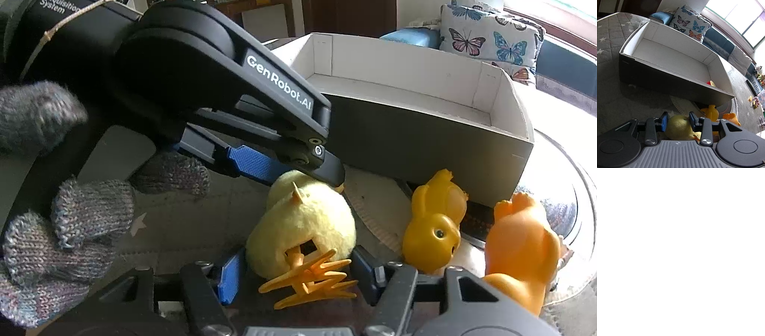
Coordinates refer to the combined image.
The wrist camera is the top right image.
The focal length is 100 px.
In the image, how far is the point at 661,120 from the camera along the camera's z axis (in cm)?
9.9

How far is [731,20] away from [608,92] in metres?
2.884

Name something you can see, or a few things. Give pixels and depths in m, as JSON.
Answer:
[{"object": "chick", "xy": [679, 126], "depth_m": 0.122}, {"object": "open cardboard box", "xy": [672, 76], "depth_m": 0.151}]

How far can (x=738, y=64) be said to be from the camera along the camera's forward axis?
5.779 feet

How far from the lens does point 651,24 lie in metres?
0.238

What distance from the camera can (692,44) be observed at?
30.5 cm

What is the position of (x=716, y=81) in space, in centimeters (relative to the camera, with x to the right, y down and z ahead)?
(12.0, -0.9, 31.0)

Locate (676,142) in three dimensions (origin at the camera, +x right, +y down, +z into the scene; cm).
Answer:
(-0.3, 4.1, 5.8)

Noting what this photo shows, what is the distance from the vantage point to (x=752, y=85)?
2.179 ft

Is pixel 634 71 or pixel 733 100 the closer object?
pixel 634 71

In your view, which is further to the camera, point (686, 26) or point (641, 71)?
point (686, 26)

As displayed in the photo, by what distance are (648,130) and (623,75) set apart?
4.76 inches

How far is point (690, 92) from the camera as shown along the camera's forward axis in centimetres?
19.7

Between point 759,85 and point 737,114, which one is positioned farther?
point 759,85

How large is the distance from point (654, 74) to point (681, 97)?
0.090 metres

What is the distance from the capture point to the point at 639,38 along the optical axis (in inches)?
8.74

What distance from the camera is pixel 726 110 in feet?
0.953

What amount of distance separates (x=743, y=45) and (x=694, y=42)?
274.1cm
